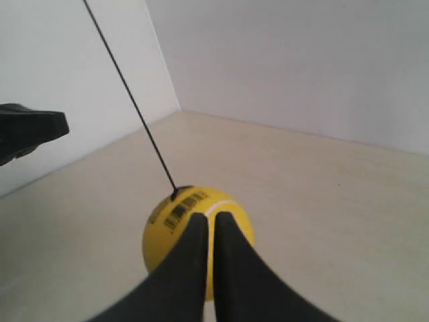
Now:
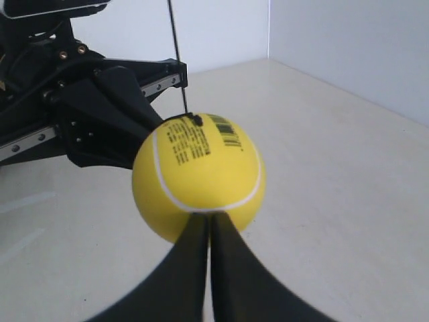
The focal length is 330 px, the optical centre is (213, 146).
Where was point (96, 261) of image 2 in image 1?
[85, 307]
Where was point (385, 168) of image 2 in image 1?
[287, 170]
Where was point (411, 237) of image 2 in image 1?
[310, 211]
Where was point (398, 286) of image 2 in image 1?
[307, 245]
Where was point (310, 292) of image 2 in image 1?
hidden
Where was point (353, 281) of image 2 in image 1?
[278, 252]
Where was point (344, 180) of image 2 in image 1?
[261, 186]
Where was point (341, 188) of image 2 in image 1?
[260, 192]
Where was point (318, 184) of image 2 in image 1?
[243, 195]
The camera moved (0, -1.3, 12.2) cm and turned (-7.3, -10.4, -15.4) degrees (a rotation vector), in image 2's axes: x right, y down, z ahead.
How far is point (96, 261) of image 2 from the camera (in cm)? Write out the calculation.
Match in image 1: (85, 307)
Lens distortion: small
Without the rotation = (85, 307) rotated by (7.3, 10.4, 15.4) degrees = (125, 223)
Parallax in y = 223 - 261 = -38 px
Pixels from centre = 223 - 146 = 77 px
Depth = (focal length × move down - pixels from centre × move ahead) / parallax = (330 × (-1.3) - 77 × 12.2) / (-38) = (-429 - 939.4) / (-38) = -1368.4 / (-38) = 36.0 cm
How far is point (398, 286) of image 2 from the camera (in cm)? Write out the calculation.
Match in image 1: (307, 245)
Lens distortion: small
Without the rotation = (307, 245) rotated by (7.3, 10.4, 15.4) degrees = (345, 236)
Parallax in x = 345 - 398 = -53 px
Pixels from centre = 345 - 213 = 132 px
Depth = (focal length × move right - pixels from centre × move ahead) / parallax = (330 × 0 - 132 × 12.2) / (-53) = (0 - 1610.4) / (-53) = -1610.4 / (-53) = 30.4 cm
